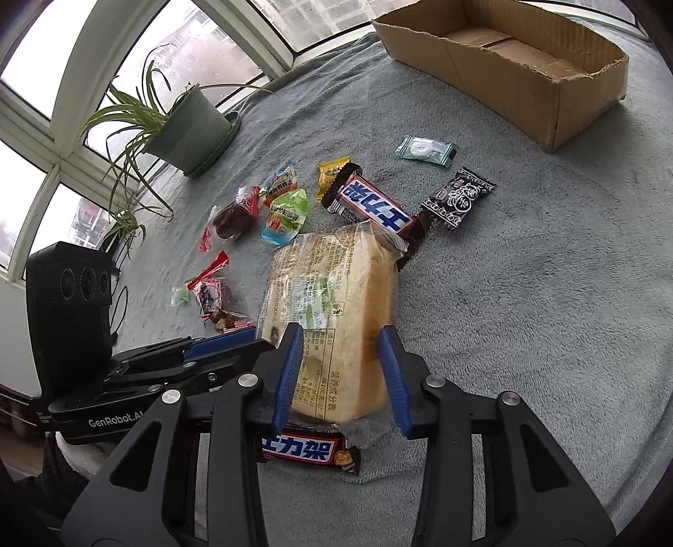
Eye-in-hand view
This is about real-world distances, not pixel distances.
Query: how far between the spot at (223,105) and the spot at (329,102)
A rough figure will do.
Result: ~0.34 m.
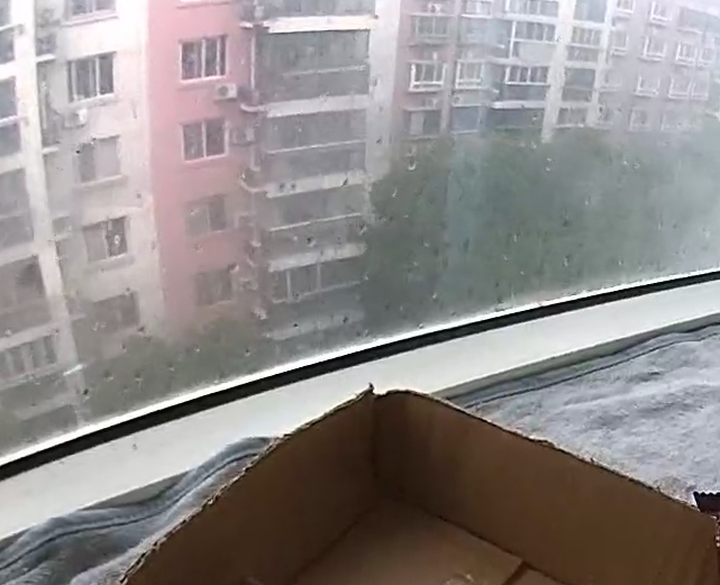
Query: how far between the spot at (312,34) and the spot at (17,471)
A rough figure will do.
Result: ~0.26 m.
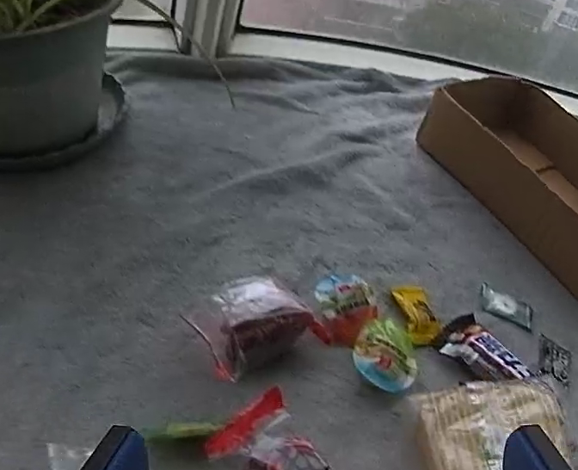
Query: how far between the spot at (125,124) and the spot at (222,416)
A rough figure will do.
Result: ~0.26 m.
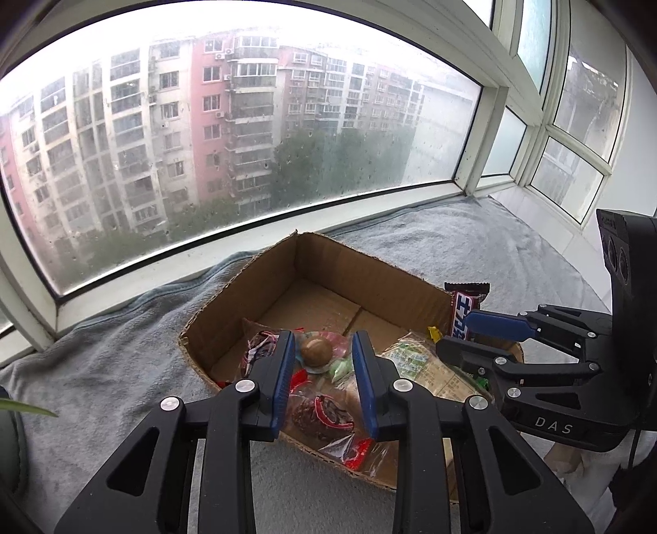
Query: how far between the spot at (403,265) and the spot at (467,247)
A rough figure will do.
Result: ~0.16 m.
